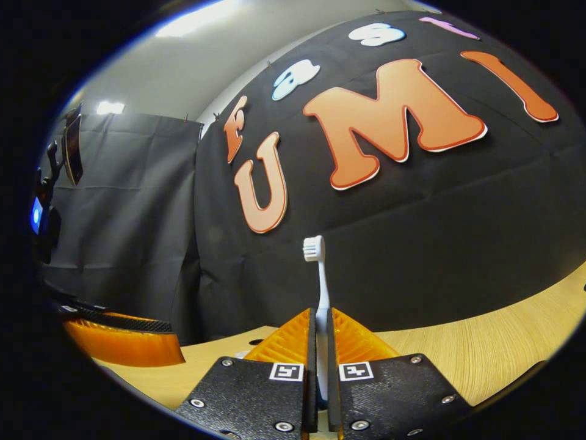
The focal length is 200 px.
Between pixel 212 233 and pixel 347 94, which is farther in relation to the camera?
pixel 212 233

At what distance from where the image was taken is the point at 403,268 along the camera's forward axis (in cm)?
31.8

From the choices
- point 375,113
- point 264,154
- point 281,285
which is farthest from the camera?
point 264,154

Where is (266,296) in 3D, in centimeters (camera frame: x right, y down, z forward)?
(-9.7, 29.0, 61.4)

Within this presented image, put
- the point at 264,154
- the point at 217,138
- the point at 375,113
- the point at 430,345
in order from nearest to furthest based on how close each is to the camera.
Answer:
the point at 430,345 → the point at 375,113 → the point at 264,154 → the point at 217,138

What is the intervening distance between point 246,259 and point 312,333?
64.2cm

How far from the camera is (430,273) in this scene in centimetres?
27.9

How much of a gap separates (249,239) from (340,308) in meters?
0.420

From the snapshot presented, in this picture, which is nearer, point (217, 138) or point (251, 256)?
point (251, 256)

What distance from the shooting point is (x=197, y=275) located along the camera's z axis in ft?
2.798

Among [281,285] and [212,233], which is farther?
[212,233]

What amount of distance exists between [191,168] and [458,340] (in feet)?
4.501

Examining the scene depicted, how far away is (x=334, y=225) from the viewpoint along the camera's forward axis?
0.435m

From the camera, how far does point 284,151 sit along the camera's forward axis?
55.3 centimetres

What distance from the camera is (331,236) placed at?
442mm

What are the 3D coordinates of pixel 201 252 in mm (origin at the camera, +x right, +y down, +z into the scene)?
(-454, 175, 876)

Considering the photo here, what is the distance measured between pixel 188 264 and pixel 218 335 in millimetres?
427

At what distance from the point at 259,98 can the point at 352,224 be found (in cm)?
75.2

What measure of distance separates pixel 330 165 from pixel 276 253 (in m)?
0.329

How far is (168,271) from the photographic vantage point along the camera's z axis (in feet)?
2.532

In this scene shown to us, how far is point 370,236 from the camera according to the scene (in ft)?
1.216

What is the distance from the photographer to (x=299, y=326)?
112 millimetres

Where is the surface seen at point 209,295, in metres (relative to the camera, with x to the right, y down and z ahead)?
(-0.421, 0.405, 0.823)
